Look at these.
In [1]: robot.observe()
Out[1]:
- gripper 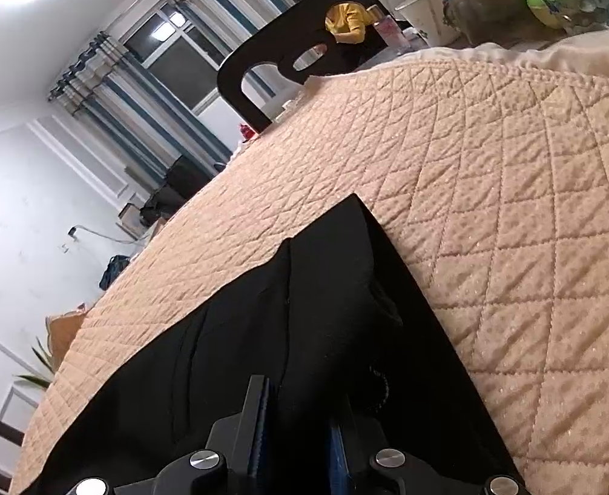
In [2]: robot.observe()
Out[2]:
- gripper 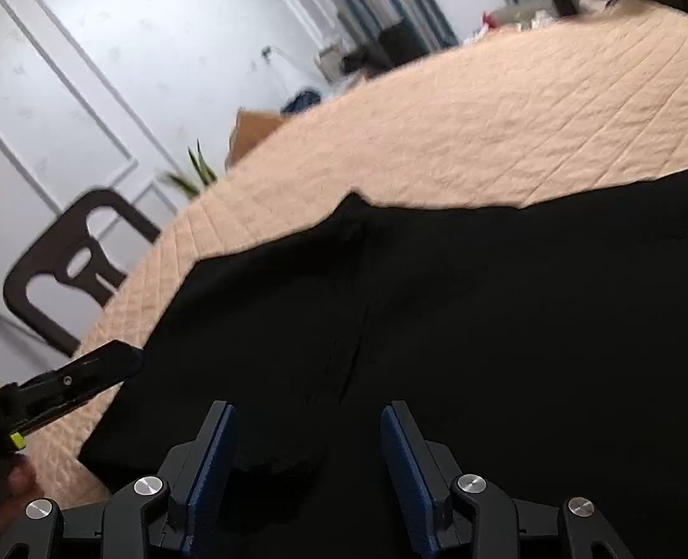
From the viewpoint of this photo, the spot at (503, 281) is 6.0 inches away.
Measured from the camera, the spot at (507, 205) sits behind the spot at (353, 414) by 2.2 inches.
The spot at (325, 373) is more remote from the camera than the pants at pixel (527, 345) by 1.6 inches.
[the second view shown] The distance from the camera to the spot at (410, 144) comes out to 13.1 inches.
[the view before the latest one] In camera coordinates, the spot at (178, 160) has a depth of 160.4 inches.
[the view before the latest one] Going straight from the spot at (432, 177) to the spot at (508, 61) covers 4.8 inches.
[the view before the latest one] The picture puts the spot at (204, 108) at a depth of 162.0 inches.
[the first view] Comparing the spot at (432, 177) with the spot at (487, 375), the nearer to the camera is the spot at (487, 375).
